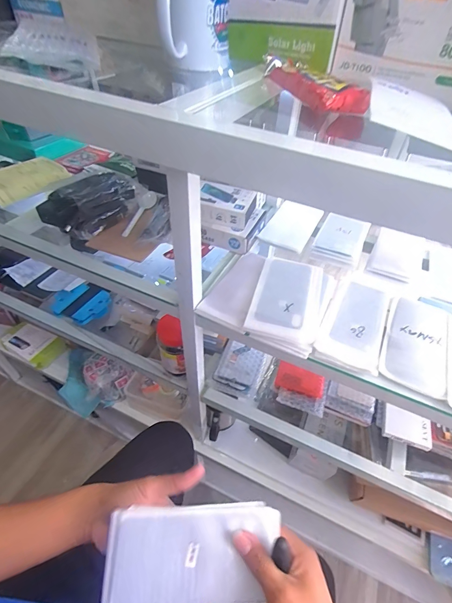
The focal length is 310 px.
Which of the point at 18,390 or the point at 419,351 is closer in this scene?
the point at 419,351

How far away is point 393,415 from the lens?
21.77 inches

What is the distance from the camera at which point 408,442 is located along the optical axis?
533 millimetres

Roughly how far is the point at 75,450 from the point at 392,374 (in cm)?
106.9

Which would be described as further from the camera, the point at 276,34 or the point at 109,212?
the point at 109,212

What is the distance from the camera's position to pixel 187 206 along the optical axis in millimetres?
327

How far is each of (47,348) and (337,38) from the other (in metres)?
0.980

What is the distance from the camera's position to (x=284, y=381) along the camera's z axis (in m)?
0.611

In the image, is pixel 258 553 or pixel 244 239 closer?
pixel 258 553

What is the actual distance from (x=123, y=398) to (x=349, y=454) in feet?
1.916

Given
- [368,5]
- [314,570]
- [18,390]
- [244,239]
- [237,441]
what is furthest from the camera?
[18,390]

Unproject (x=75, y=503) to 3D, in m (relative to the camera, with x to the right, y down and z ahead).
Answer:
(-0.173, 0.236, 0.375)

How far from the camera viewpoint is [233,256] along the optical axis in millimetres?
534

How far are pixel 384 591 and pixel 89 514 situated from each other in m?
0.908

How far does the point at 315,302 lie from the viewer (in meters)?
0.451

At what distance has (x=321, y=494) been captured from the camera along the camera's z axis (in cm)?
72.1

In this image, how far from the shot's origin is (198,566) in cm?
32.6

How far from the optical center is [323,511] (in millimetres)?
724

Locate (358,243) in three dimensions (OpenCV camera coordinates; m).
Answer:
(0.248, -0.107, 0.569)

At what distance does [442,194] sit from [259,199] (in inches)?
17.66

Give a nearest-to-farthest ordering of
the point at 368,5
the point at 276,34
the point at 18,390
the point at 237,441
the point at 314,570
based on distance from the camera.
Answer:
the point at 314,570 → the point at 368,5 → the point at 276,34 → the point at 237,441 → the point at 18,390

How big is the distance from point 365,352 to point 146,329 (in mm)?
487

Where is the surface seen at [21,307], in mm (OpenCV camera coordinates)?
(-493, 15, 794)
